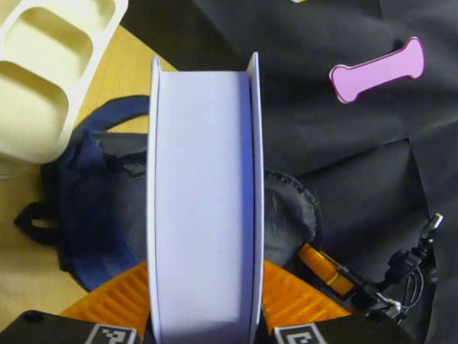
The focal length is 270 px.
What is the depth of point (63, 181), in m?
0.312
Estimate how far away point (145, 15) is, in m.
0.497
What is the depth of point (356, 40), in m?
0.528
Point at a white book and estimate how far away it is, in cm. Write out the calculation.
Position in the image: (205, 158)
Edge pixels: (147, 231), (263, 231)
Apparent span = 263 − 147 = 116 px
True span ≈ 4.1 cm
Distance from the camera = focal length × true span ÷ apparent span = 270 × 4.1 ÷ 116 = 9.5 cm
